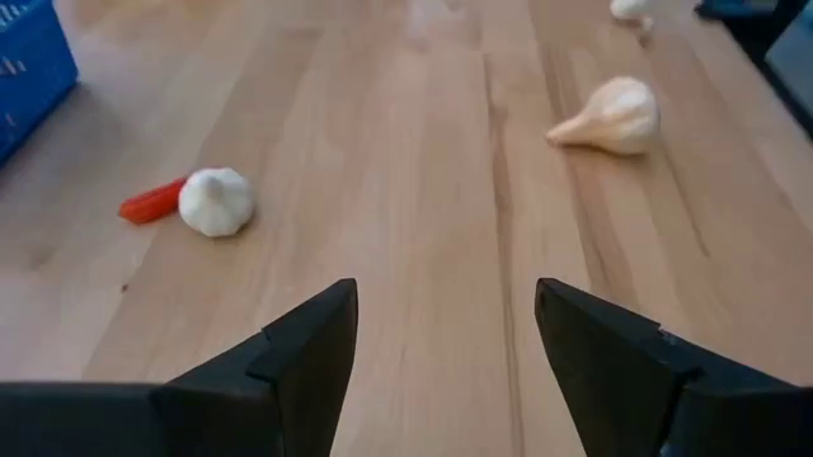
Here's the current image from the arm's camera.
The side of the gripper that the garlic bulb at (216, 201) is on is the left.
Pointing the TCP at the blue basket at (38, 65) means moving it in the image up.
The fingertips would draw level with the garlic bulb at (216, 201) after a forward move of 10 cm.
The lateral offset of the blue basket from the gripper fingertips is 25 cm left.
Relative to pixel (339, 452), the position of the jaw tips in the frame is higher.
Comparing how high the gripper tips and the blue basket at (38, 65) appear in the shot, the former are lower.
